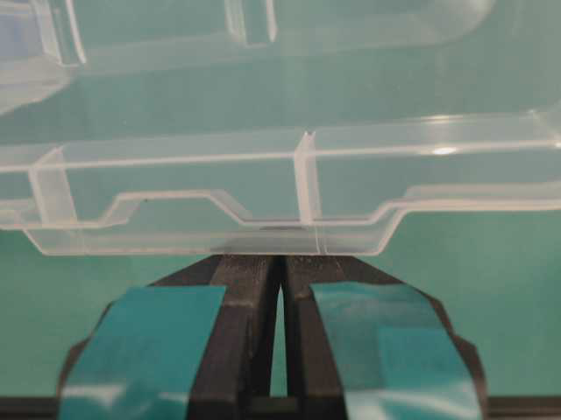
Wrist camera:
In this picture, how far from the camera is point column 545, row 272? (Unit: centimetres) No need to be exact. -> 37cm.
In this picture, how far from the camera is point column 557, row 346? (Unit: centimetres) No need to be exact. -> 39cm.
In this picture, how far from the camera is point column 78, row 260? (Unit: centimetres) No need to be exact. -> 35cm.
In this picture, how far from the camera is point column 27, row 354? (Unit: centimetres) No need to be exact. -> 37cm.
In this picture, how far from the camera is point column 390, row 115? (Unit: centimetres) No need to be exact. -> 33cm.
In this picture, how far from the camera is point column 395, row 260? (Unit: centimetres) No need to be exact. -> 36cm.
